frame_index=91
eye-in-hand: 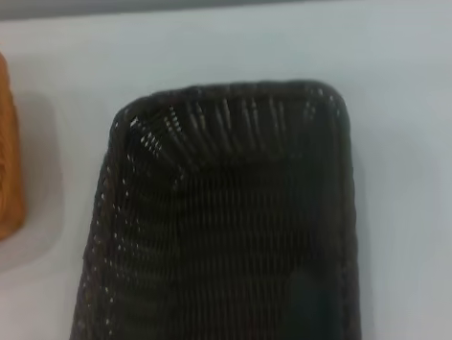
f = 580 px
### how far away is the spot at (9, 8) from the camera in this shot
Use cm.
around 80.1 centimeters

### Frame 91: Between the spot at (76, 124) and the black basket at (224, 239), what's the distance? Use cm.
around 22.3 centimeters

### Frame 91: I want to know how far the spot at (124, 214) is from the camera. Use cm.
around 48.6 centimeters

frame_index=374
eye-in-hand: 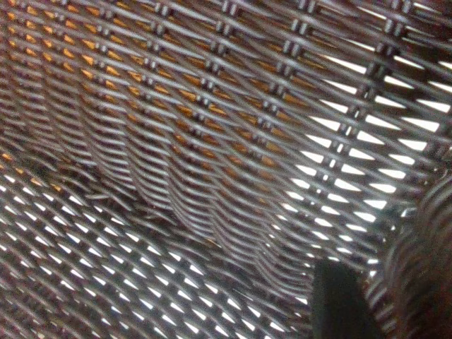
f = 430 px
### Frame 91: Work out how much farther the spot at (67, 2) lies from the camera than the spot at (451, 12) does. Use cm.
around 17.5 centimeters

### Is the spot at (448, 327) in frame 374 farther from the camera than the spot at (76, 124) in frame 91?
no

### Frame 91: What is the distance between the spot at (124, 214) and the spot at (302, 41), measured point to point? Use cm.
around 28.0 centimeters

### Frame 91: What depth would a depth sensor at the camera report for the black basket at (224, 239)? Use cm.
around 52.5 centimeters

